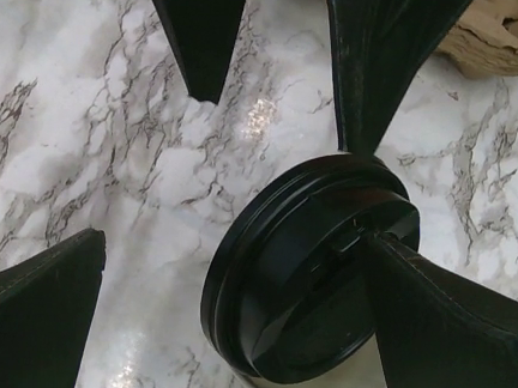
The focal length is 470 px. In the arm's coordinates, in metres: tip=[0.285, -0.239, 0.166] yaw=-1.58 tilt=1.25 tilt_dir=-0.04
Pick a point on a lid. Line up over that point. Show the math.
Lid: at (287, 315)
Spot straight below the gripper: (231, 243)
Offset right in the picture ≈ 0.018 m
Offset up in the picture ≈ -0.022 m
Picture right, in the arm's axes = (cos(yaw), sin(yaw)) = (cos(-1.58), sin(-1.58)) = (-0.009, -1.000)
Picture up, in the arm's axes = (-sin(yaw), cos(yaw)) = (1.000, -0.009)
Move = offset right · picture right + offset up · picture up = 0.018 · (-0.009, -1.000) + (-0.022) · (1.000, -0.009) = (-0.022, -0.018) m
Target = tip + move = (0.285, -0.239) + (-0.022, -0.018) = (0.263, -0.257) m
Length of the move = √((-0.022)² + (-0.018)²) = 0.028 m
Lined up already (within 0.02 m)? 0.028 ≥ 0.02, so no
